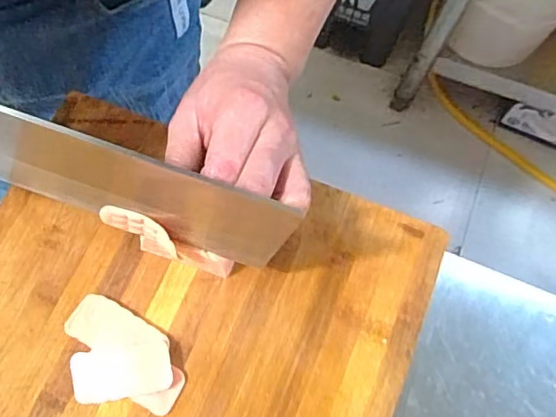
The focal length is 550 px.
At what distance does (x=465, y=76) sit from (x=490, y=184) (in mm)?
296

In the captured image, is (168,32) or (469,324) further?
(168,32)

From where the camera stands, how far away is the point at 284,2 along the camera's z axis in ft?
1.299

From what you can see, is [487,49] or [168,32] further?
[487,49]

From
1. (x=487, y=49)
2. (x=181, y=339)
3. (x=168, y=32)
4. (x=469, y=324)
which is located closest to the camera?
(x=181, y=339)

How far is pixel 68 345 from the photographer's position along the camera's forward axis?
32.9 centimetres

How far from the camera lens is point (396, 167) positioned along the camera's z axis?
151.4cm

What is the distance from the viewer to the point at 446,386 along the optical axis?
38.4 cm

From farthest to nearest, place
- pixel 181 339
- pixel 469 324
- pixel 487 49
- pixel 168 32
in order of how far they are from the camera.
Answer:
pixel 487 49 → pixel 168 32 → pixel 469 324 → pixel 181 339

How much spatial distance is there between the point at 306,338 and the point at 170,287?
97 mm

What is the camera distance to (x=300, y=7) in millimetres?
399

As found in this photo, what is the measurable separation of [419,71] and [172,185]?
1.188 m

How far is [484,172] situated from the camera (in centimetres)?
152.5

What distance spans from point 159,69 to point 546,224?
3.895ft

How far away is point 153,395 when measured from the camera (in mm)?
318

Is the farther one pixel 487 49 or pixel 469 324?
pixel 487 49

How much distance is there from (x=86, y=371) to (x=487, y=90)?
146.6cm

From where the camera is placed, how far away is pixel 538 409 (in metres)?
0.388

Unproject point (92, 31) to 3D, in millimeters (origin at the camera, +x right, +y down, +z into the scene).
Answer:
(-169, -156, 500)

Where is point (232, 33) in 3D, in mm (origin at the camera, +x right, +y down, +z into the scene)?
(-35, -116, 400)

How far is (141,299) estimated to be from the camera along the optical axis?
35.4cm

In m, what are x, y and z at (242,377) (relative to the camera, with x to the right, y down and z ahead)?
(-0.023, 0.109, 0.342)

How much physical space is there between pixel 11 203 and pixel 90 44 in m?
0.198
